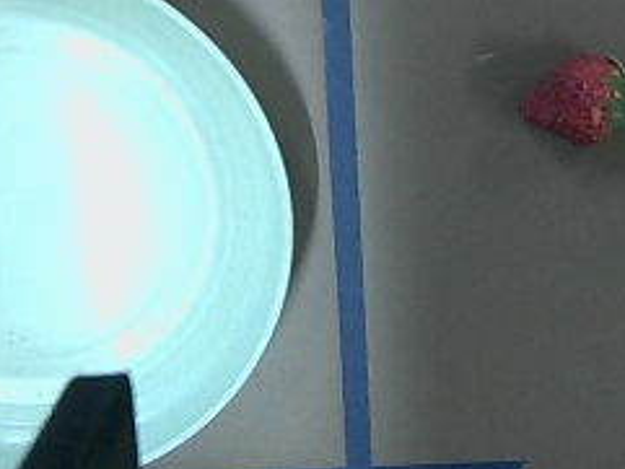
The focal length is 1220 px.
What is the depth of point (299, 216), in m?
0.435
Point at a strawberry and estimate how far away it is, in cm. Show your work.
Position in the image: (582, 102)
Opposite edges: (560, 67), (602, 141)
Span in the image = √((602 − 560)² + (141 − 67)²) = 85 px
Physical span ≈ 2.8 cm
Distance from the camera = focal length × physical span / span in the image = 1220 × 2.8 / 85 = 40.2 cm
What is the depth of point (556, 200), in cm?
43.5
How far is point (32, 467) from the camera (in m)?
0.122
